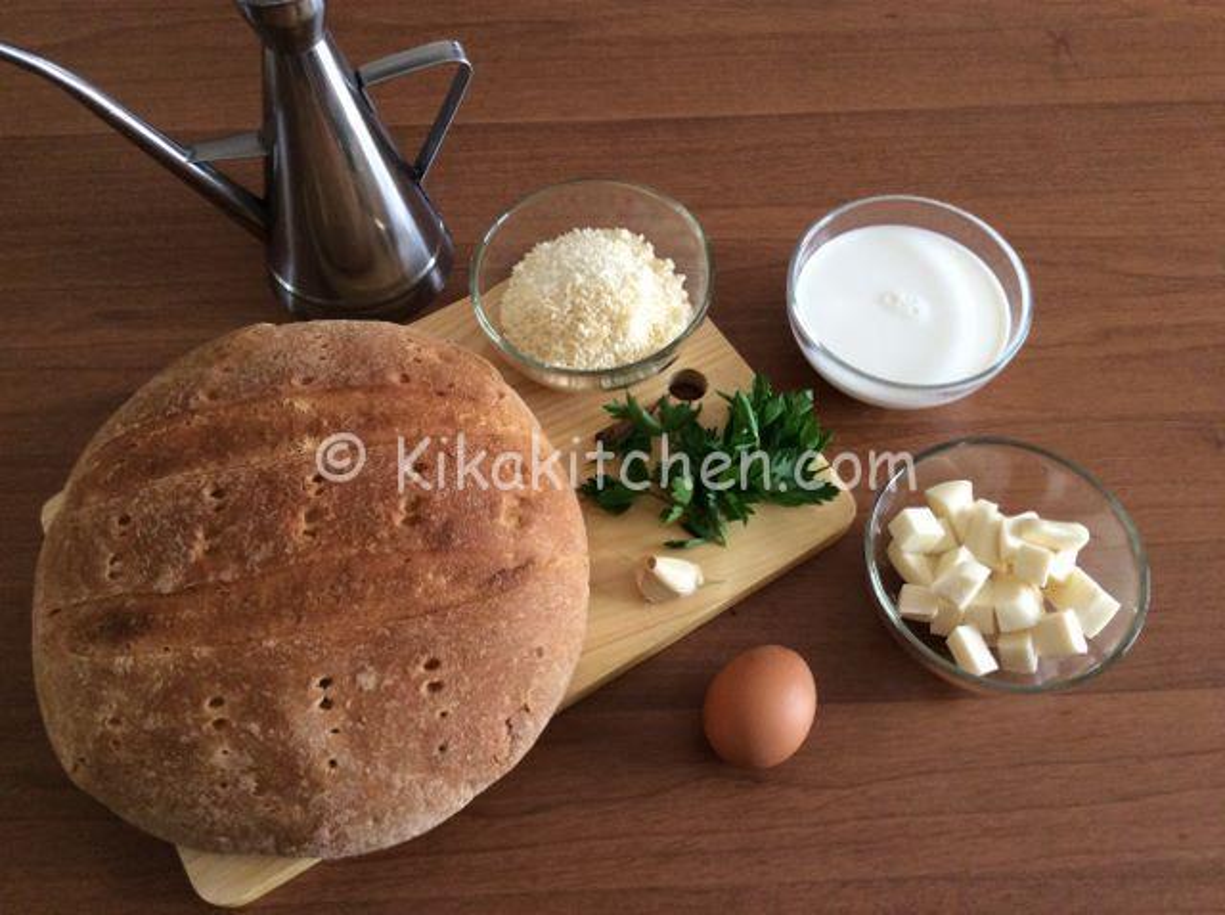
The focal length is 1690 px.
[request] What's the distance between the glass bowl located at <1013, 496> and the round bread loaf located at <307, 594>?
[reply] About 0.310 meters.
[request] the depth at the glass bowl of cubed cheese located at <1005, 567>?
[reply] About 0.689 meters.
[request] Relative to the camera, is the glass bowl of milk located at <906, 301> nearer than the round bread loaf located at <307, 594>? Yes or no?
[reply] No.
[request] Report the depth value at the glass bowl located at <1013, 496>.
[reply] About 0.737 meters.
